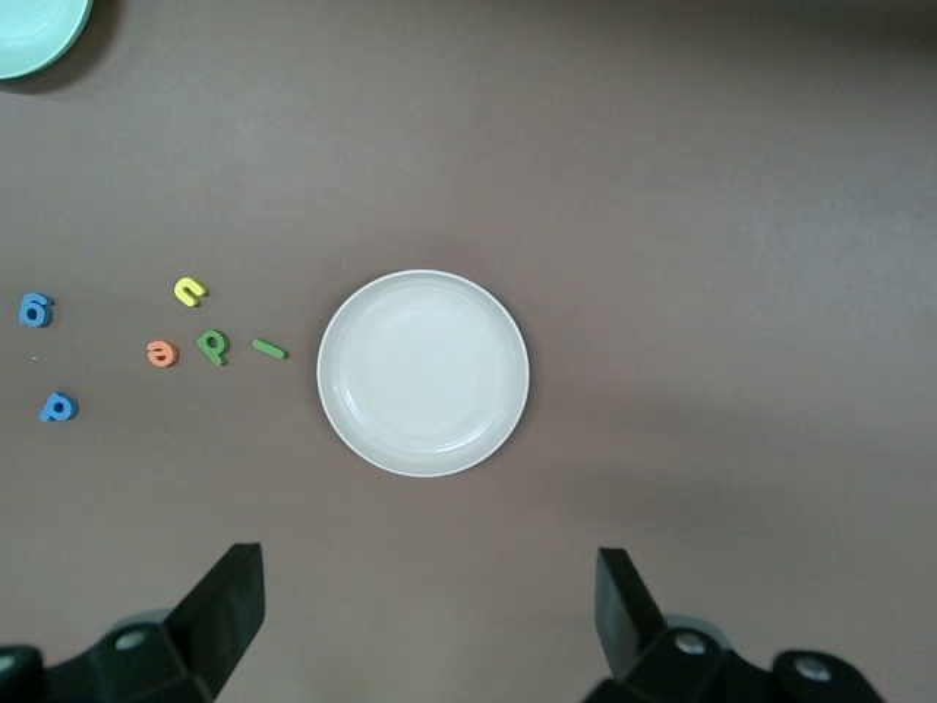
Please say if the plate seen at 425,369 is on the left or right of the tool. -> Left.
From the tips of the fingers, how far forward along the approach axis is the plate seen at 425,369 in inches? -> 15.4 inches.
